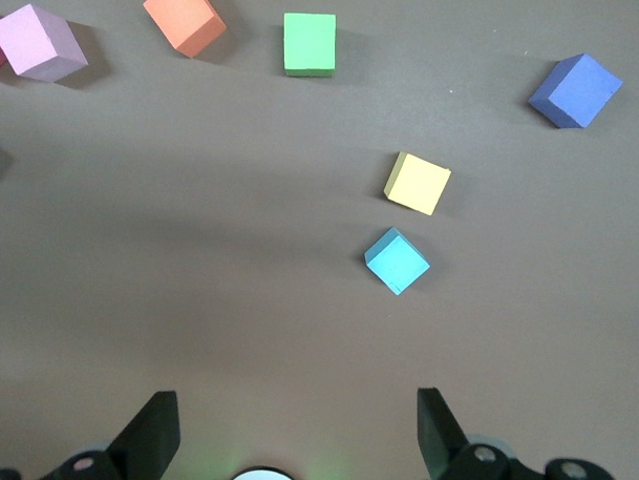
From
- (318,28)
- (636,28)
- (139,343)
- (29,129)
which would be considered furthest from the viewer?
(139,343)

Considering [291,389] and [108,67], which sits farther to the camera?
[291,389]

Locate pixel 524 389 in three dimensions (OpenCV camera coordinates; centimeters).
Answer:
(32.4, 23.6, 63.0)

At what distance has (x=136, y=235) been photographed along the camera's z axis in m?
0.61

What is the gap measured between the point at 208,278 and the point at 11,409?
0.44 metres

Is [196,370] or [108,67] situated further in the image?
[196,370]

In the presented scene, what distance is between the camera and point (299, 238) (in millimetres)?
593

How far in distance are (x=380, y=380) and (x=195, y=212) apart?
38.6 centimetres

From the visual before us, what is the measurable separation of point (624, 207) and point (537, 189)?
125 mm

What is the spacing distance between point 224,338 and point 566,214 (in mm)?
538

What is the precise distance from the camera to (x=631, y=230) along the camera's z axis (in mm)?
560

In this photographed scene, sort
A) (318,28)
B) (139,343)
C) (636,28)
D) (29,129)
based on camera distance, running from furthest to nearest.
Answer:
(139,343) > (29,129) > (636,28) > (318,28)

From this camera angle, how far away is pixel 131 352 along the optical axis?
2.152 ft

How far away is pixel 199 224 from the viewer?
23.48 inches

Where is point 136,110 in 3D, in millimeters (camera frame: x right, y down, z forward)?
(-251, -178, 562)

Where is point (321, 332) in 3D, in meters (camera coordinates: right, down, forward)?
(0.003, 0.143, 0.627)

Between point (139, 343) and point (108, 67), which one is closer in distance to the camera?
point (108, 67)

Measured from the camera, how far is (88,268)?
2.044 feet

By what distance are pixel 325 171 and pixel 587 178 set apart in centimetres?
35.8

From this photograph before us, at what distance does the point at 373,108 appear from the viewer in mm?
544

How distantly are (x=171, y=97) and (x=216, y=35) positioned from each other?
10.2cm

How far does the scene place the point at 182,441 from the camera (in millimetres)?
695

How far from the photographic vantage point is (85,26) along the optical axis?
54.1 cm
